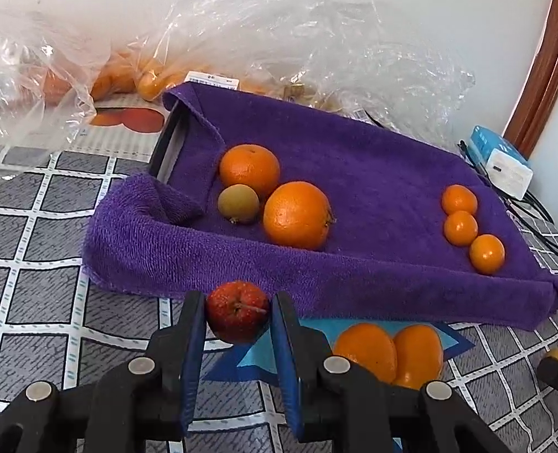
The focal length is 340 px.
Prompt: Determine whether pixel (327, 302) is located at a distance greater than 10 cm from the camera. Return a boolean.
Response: True

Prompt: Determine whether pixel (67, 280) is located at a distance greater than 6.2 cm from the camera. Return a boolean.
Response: True

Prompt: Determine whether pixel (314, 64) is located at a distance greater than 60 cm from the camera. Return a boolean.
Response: False

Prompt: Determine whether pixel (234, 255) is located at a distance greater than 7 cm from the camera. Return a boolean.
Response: True

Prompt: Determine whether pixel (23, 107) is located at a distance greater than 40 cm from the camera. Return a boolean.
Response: False

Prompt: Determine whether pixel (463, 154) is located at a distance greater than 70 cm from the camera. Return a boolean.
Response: False

